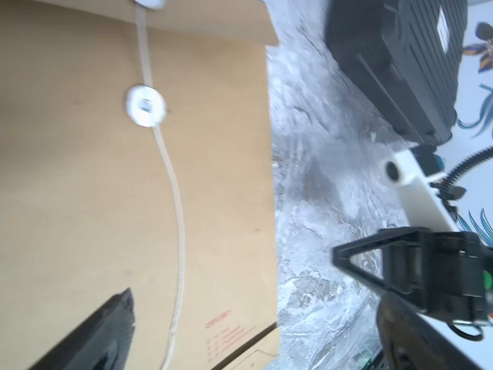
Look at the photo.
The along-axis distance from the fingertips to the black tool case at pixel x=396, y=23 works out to 9.6 inches.
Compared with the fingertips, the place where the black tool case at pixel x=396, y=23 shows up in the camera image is higher.
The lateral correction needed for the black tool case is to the right.
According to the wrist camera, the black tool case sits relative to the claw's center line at 3.2 inches up.
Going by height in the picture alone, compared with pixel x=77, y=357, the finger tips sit higher.
